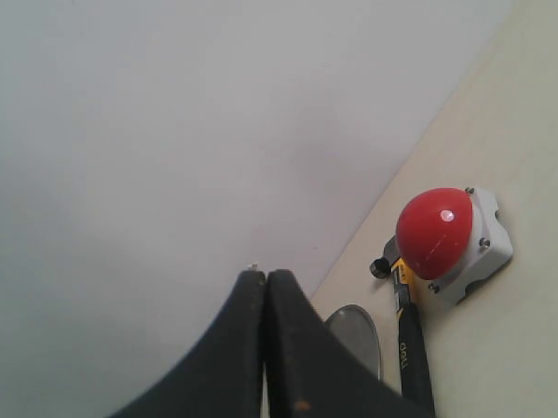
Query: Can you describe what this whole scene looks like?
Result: The view is tilted, showing a pale tan surface running up the right side and a plain light grey background filling the left. A shiny red dome on a white base sits on the surface, with a black and yellow item and a round grey object nearby. Dark, blurry gripper parts stick up from the bottom edge.
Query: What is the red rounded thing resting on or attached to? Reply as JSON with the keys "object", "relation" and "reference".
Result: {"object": "red rounded dome", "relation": "on", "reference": "white block-shaped base"}
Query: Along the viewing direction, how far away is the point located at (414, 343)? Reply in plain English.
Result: Maybe 0.442 m.
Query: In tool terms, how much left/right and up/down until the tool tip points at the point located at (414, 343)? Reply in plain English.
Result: You'd go 0.146 m to the right and 0.232 m down.
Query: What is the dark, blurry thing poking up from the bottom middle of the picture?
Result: It looks like part of the gripper that the camera is mounted on.
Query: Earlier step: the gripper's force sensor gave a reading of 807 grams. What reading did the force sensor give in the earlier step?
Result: The force sensor gave a reading of 807 grams.
